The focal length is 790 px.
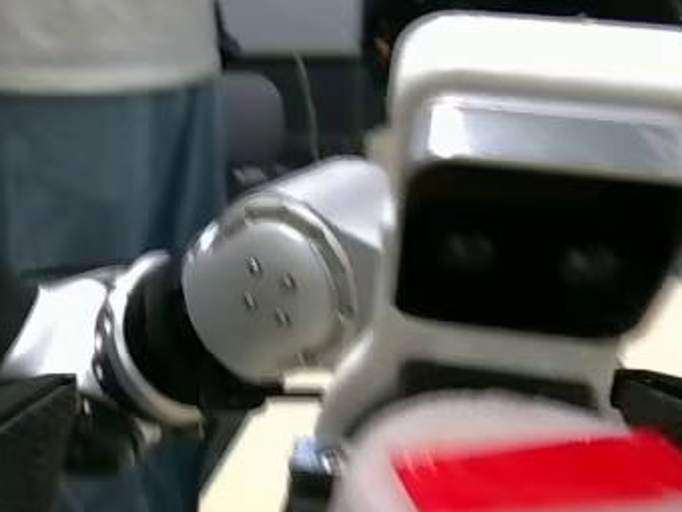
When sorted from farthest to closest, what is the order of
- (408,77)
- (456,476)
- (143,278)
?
(143,278), (408,77), (456,476)

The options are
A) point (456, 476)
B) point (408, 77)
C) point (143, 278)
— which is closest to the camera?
point (456, 476)

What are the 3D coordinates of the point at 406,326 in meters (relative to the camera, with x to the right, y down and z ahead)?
(0.011, 0.012, 0.135)

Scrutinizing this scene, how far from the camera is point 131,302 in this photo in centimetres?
29.1

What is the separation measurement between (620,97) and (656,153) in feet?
0.036

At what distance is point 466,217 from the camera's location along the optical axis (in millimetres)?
114

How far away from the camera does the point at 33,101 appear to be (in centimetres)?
93.1

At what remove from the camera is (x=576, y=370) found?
0.425ft

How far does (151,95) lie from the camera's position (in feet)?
3.235

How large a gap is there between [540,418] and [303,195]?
0.163 metres

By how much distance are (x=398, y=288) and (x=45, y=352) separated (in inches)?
8.99

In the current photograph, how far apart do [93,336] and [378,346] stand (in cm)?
19.6

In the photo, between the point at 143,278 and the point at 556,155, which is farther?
the point at 143,278

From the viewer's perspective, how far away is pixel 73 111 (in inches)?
37.06

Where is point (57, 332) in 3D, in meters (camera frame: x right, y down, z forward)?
(-0.117, 0.032, 0.316)

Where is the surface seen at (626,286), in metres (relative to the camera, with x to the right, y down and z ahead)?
(0.041, 0.005, 0.118)

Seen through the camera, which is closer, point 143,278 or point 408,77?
point 408,77

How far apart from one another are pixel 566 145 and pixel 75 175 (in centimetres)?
91.9

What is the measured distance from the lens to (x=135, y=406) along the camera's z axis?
0.298 m

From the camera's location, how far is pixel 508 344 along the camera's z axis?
0.428 feet

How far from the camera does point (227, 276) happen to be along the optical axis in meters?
0.252
